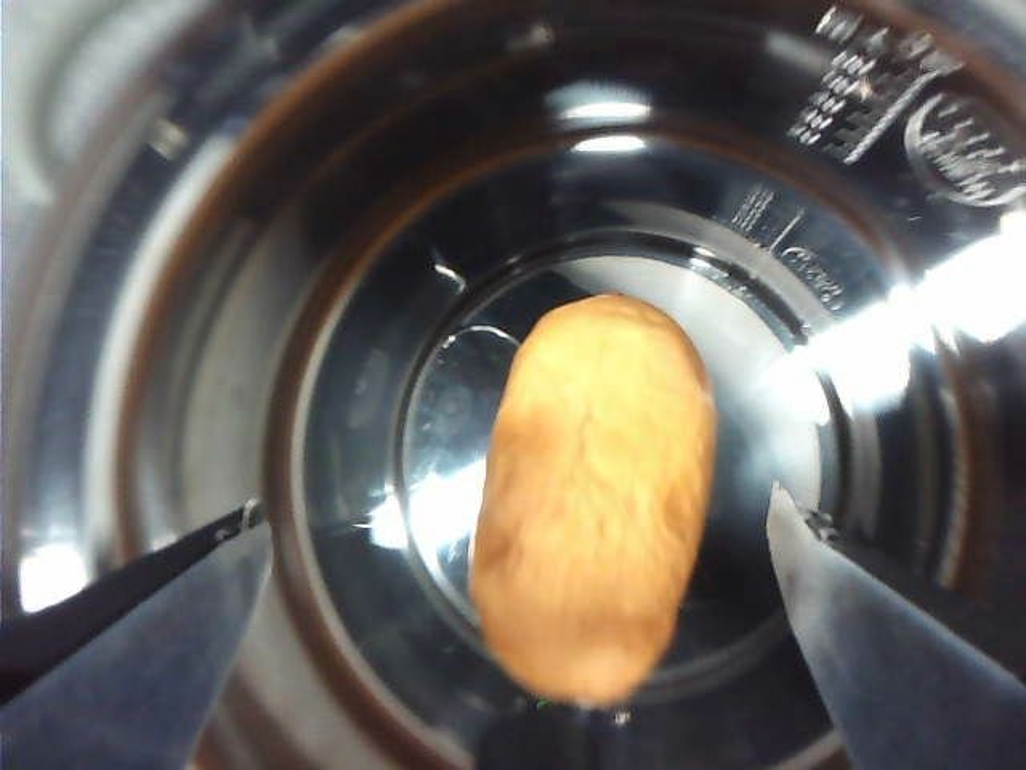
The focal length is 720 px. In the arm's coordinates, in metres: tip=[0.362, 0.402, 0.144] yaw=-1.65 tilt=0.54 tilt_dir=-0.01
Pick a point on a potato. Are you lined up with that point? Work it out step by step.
Potato: at (597, 498)
Spot straight below the gripper: (528, 520)
Error right in the picture ≈ 0.015 m
Error up in the picture ≈ 0.004 m
Picture right, in the arm's axes = (cos(yaw), sin(yaw)) = (cos(-1.65), sin(-1.65)) = (-0.079, -0.997)
Picture up, in the arm's axes = (-sin(yaw), cos(yaw)) = (0.997, -0.079)
Move = error right × picture right + error up × picture up = 0.015 × (-0.079, -0.997) + 0.004 × (0.997, -0.079) = (0.003, -0.015) m
Target = tip + move = (0.362, 0.402) + (0.003, -0.015) = (0.365, 0.387) m
Length of the move = √(0.003² + (-0.015)²) = 0.015 m
Lined up (within 0.02 m)? 0.015 < 0.02, so yes
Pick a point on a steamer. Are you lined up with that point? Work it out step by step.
Steamer: at (210, 239)
Spot straight below the gripper: (528, 520)
Error right in the picture ≈ -0.061 m
Error up in the picture ≈ 0.053 m
Picture right, in the arm's axes = (cos(yaw), sin(yaw)) = (cos(-1.65), sin(-1.65)) = (-0.079, -0.997)
Picture up, in the arm's axes = (-sin(yaw), cos(yaw)) = (0.997, -0.079)
Move = error right × picture right + error up × picture up = -0.061 × (-0.079, -0.997) + 0.053 × (0.997, -0.079) = (0.058, 0.057) m
Target = tip + move = (0.362, 0.402) + (0.058, 0.057) = (0.420, 0.459) m
Length of the move = √(0.058² + 0.057²) = 0.081 m
Lined up (within 0.02 m)? 0.081 ≥ 0.02, so no
